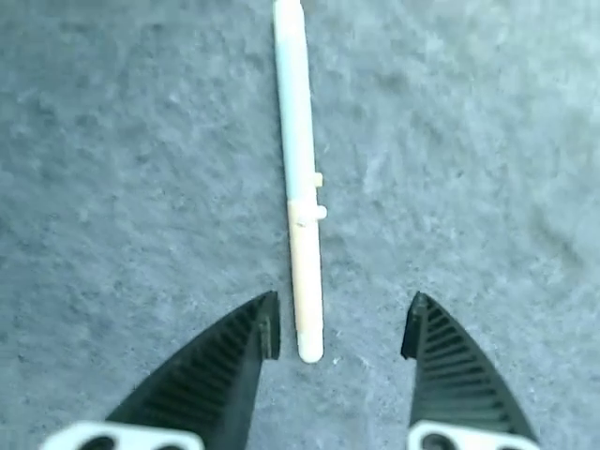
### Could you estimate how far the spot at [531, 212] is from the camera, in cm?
18.7 centimeters

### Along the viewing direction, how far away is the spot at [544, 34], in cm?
17.0 centimeters

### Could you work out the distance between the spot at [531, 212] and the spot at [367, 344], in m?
0.094 meters

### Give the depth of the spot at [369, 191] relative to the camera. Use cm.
17.9 centimeters

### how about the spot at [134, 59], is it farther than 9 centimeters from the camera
yes

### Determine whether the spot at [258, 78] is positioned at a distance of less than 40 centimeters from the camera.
yes

